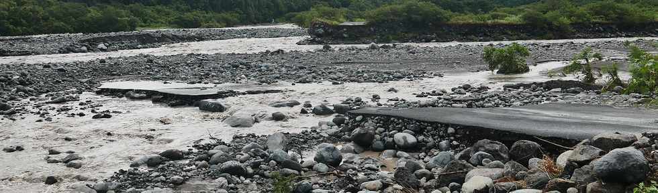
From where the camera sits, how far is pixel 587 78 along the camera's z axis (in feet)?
35.1

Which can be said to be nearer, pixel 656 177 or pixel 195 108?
pixel 656 177

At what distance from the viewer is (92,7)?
48.9 m

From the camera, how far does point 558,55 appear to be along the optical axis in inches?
737

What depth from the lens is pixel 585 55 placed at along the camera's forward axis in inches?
418

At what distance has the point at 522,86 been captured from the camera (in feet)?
36.1

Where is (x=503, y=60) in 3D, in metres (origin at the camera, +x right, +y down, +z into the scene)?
(4.35, -0.89, 13.74)

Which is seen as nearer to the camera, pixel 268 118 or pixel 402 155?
pixel 402 155

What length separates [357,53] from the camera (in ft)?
69.8

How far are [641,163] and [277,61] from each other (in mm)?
14511

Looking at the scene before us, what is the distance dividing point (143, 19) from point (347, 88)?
135 feet

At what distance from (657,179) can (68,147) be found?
262 inches

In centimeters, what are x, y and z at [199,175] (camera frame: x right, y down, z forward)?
(-135, 82, 576)

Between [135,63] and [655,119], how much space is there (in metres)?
14.6

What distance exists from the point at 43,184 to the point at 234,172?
199 cm

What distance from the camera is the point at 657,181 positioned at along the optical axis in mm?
3818

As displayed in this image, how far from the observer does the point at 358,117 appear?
747 centimetres

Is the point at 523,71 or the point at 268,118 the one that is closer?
the point at 268,118

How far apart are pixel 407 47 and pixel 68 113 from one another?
53.8 ft

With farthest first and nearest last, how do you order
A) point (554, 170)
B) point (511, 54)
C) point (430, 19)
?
point (430, 19), point (511, 54), point (554, 170)

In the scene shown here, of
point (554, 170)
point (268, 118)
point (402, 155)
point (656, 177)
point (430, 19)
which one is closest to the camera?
point (656, 177)

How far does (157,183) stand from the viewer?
216 inches

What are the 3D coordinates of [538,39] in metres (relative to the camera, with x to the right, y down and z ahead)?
(11.20, -3.03, 29.50)
